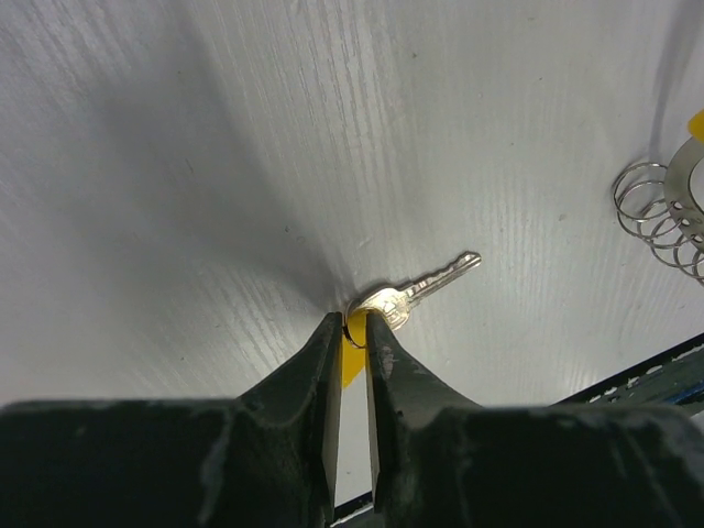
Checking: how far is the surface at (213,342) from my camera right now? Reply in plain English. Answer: Estimated at 140 mm.
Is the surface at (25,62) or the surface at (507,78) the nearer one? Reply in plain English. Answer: I'd say the surface at (25,62).
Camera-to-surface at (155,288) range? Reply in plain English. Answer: 121 mm from the camera.
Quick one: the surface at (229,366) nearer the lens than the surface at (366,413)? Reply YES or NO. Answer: YES
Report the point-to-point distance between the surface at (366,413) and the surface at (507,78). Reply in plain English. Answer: My estimate is 148 mm.
